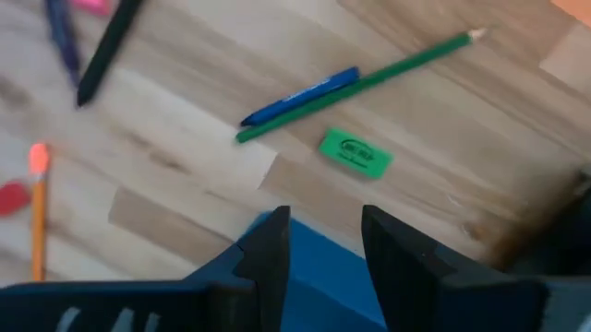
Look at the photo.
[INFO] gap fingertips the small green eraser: 10.6 centimetres
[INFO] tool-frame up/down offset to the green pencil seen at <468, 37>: up by 6.6 centimetres
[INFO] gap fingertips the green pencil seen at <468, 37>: 14.7 centimetres
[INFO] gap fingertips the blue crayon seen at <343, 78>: 11.4 centimetres
